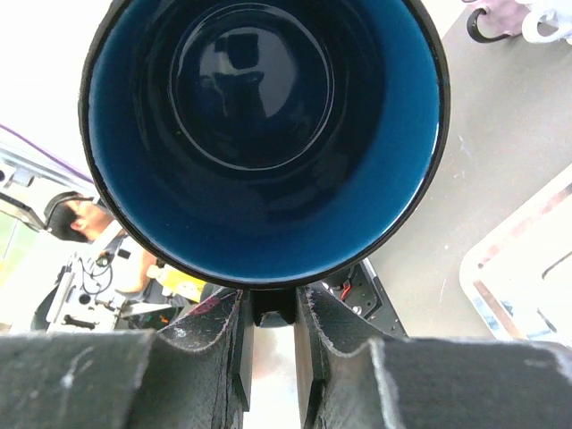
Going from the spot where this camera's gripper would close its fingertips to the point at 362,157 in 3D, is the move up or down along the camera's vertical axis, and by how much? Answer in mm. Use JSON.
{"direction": "up", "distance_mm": 42}

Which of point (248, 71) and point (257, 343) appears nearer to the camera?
point (248, 71)

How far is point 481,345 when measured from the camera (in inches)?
1.34

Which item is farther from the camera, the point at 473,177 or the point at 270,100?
the point at 473,177

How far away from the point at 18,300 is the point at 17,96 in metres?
3.179

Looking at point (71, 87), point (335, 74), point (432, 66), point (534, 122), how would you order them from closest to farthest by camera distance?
point (432, 66) < point (335, 74) < point (534, 122) < point (71, 87)

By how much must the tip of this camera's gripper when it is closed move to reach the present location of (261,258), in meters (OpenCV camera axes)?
(-0.004, -0.007, -0.034)

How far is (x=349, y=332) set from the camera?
0.075m

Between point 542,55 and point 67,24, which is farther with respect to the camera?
point 67,24

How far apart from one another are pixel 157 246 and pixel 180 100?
5.7 centimetres

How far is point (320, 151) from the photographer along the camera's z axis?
0.478 ft

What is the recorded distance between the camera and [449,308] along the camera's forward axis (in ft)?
1.306

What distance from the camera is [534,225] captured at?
35.5cm

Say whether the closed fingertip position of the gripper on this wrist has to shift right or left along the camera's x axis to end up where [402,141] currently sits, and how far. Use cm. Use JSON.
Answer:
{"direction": "right", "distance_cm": 4.1}

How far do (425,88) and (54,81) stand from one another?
772mm

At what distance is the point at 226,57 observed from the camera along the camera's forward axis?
0.424ft

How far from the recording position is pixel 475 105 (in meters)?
0.495

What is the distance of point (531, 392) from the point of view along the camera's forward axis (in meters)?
0.031

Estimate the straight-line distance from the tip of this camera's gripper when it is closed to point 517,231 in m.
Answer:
0.328

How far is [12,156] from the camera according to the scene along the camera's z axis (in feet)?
2.285

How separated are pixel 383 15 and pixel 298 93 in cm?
5.1

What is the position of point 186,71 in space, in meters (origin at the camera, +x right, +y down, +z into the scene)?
(-0.035, -0.052, 0.123)

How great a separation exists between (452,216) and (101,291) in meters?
0.730

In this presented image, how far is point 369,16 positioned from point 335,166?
5.4 centimetres

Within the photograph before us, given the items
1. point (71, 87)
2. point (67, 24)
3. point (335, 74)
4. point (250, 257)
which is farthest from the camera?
point (71, 87)

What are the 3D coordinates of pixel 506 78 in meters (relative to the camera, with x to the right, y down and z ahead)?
(0.299, -0.189, 0.469)

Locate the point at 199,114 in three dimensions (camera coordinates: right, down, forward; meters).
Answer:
(-0.033, -0.039, 0.133)
